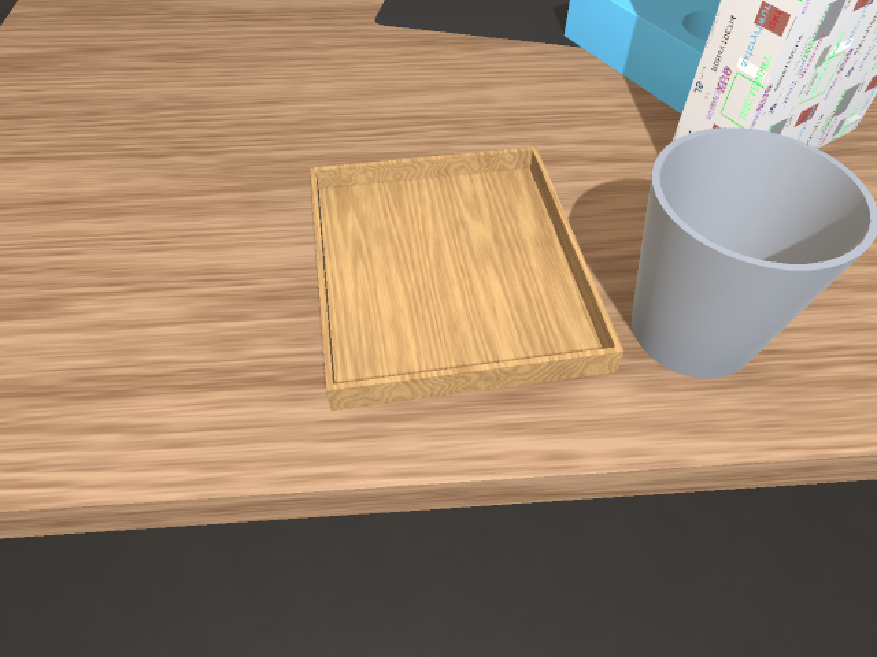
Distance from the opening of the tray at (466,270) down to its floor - 13 millimeters
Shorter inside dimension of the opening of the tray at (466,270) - 124 millimeters
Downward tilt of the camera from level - 52 degrees
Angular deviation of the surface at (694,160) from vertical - 9 degrees
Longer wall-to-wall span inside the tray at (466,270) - 144 millimeters
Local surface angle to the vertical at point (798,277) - 7 degrees
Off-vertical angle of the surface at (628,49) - 0 degrees
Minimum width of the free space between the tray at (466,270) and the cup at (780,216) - 14 millimeters
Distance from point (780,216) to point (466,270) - 146 millimeters
